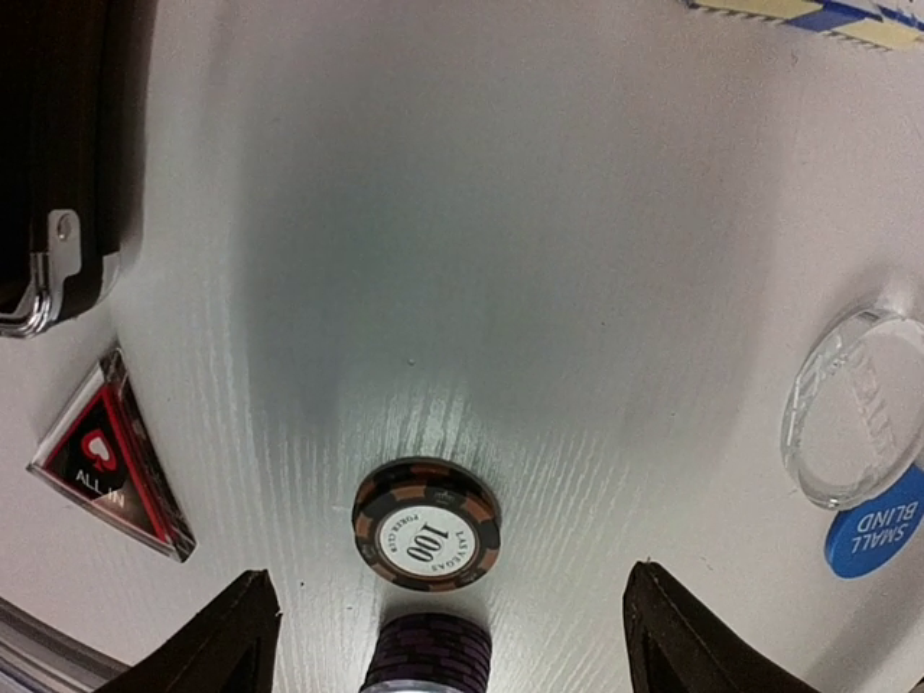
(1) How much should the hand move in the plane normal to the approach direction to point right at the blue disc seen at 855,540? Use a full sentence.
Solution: The in-plane displacement from the gripper axis to the blue disc seen at 855,540 amounts to 0.145 m right and 0.030 m down.
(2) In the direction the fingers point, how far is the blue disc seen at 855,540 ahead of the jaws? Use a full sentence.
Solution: Depth-wise, along the approach, the blue disc seen at 855,540 lies in front of the fingers by 0.021 m.
